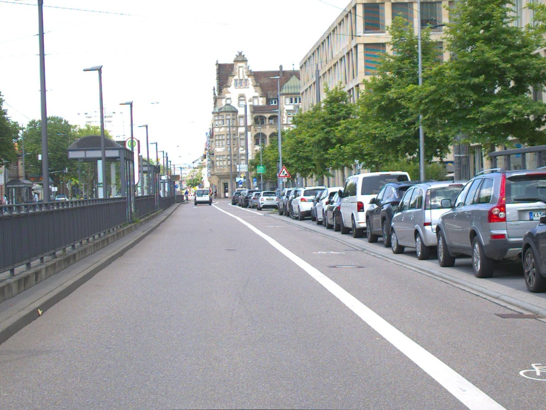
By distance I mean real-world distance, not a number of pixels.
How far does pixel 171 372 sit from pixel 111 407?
160cm

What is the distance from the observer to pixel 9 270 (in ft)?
48.1

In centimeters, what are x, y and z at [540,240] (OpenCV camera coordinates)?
(373, 49, 1641)

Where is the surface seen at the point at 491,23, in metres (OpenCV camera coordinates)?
(7.06, -5.83, 37.82)

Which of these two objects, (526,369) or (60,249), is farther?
(60,249)

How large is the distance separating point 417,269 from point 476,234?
2.74 m

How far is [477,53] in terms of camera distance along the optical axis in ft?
126

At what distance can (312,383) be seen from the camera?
8810 millimetres

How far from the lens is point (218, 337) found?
11.6 meters

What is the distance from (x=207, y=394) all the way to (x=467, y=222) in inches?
515

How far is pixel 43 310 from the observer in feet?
44.3

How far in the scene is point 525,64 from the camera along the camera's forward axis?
3748 cm

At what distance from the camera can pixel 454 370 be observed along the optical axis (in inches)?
371

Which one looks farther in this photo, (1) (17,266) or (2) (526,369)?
(1) (17,266)

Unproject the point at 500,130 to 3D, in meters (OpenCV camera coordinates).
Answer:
(7.25, -2.37, 37.31)

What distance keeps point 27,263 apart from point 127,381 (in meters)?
7.62

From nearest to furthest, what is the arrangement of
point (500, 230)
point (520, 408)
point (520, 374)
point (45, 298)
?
point (520, 408) → point (520, 374) → point (45, 298) → point (500, 230)

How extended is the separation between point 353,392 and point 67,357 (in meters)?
2.89

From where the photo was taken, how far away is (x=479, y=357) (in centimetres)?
1031

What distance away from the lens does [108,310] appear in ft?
47.1

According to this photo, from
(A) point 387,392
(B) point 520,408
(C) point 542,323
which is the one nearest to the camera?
(B) point 520,408

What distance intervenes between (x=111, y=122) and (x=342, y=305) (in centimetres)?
1887

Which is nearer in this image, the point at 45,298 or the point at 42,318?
the point at 42,318
